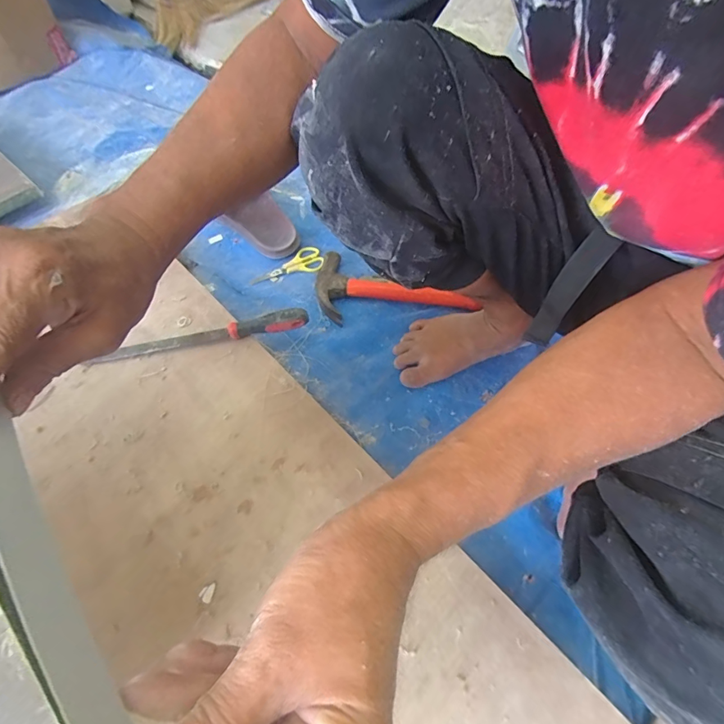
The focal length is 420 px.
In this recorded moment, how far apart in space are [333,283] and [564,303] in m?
0.364

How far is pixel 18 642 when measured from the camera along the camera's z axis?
14.9 cm

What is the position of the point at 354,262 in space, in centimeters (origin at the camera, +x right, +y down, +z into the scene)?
(-1.3, -16.5, 68.9)

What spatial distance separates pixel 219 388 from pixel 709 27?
520mm

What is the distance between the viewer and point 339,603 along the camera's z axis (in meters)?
0.163

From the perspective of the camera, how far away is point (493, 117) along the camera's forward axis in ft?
0.856

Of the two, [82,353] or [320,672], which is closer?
[320,672]

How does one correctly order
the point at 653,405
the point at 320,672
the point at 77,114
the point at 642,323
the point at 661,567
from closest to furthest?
1. the point at 320,672
2. the point at 661,567
3. the point at 653,405
4. the point at 642,323
5. the point at 77,114

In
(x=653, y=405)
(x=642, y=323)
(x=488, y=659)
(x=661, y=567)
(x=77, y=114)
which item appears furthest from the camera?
(x=77, y=114)

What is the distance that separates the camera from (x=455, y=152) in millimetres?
258

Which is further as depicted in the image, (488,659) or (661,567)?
(488,659)

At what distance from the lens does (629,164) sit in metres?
0.241

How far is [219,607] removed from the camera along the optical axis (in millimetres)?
419

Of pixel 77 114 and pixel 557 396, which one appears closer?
pixel 557 396

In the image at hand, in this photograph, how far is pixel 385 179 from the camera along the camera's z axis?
10.43 inches

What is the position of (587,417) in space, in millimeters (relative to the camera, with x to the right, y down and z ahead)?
(117, 29, 218)

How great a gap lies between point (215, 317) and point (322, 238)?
24.0 centimetres

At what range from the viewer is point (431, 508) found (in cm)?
19.4

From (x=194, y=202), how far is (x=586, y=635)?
0.542 meters

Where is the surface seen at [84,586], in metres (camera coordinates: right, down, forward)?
(-0.279, 0.226, 0.420)

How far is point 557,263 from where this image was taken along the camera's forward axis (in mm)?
346

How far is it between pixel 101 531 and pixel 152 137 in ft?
2.576

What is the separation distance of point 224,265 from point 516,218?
20.12 inches
